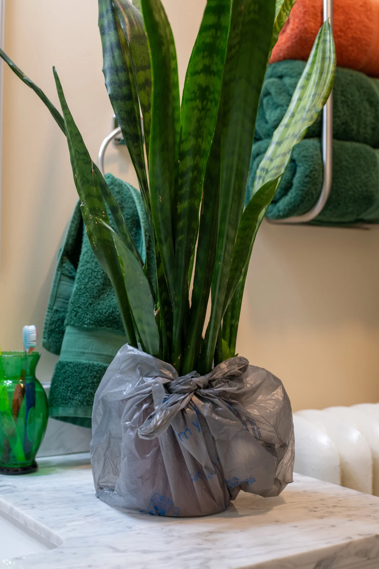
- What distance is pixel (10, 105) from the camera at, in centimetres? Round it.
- 111 centimetres.
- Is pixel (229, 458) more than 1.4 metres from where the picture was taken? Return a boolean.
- False
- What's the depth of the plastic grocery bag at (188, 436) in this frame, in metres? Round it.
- 0.81 metres.
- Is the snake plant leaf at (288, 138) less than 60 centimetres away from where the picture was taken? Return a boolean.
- False
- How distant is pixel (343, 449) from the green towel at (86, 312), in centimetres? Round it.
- 44 centimetres.
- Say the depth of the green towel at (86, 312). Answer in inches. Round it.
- 42 inches.
